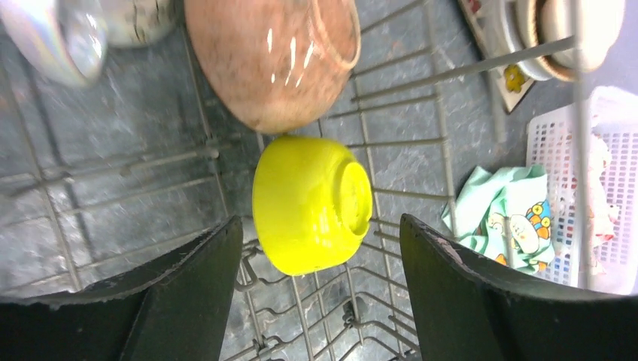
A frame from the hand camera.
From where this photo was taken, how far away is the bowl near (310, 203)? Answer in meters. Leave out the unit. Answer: 0.211
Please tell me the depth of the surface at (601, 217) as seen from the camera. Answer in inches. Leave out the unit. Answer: 23.1
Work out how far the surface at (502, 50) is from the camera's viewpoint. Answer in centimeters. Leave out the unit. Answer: 45.3
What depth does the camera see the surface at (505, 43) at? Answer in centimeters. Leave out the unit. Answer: 43.8
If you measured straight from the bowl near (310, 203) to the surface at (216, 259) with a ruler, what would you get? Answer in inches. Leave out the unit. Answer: 4.2
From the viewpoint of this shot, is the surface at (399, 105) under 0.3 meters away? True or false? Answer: False
